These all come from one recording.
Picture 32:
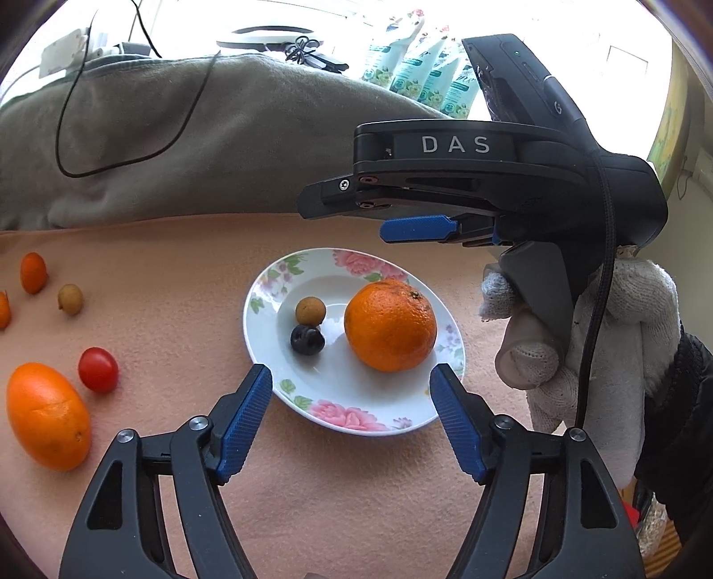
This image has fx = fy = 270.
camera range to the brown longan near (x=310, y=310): 21.0 centimetres
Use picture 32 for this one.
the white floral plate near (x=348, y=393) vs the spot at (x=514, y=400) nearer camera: The white floral plate near (x=348, y=393)
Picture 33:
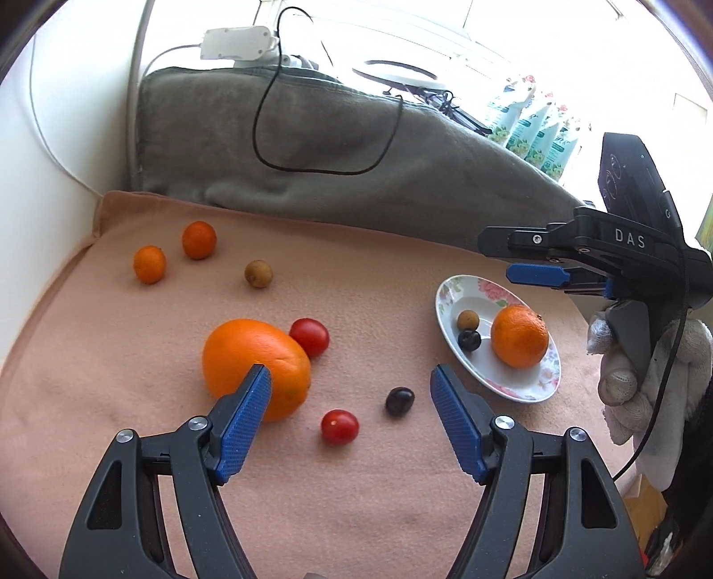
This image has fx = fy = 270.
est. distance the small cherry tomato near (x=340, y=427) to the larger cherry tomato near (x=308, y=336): 7.5 centimetres
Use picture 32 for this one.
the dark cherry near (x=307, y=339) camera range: 19.1 centimetres
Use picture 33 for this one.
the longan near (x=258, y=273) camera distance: 24.5 centimetres
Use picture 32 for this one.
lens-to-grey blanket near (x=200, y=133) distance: 20.1 centimetres
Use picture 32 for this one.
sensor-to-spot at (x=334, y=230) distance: 32.9 centimetres
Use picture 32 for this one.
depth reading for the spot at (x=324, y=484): 13.7 centimetres
